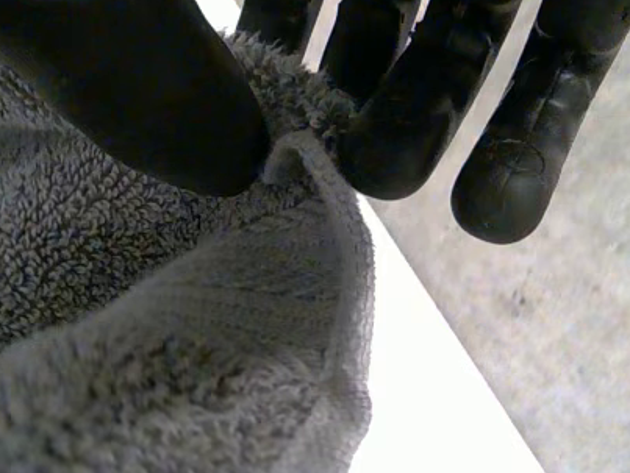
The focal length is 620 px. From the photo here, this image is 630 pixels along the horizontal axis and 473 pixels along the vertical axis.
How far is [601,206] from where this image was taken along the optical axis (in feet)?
1.828

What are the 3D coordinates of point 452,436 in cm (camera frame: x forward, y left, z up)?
(51.6, -11.5, -16.8)

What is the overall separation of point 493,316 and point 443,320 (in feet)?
0.165

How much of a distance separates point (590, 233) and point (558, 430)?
0.622ft

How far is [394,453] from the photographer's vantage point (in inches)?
17.70

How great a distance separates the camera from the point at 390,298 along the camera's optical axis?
0.583 metres

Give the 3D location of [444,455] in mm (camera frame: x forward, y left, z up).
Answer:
(493, -104, -176)

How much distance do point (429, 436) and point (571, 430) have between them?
0.575ft

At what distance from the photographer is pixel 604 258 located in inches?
21.94

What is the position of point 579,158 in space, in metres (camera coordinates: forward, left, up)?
(0.565, -0.241, 0.071)

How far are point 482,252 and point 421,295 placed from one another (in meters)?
0.075

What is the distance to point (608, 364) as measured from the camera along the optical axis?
1.834 ft

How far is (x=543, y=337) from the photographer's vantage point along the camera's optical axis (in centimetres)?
59.0

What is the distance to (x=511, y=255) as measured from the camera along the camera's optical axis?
60.2 cm

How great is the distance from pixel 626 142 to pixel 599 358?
0.641 ft

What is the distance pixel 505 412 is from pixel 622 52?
35.3 cm

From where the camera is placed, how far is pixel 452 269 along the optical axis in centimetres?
63.6

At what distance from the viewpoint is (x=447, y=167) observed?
24.96 inches
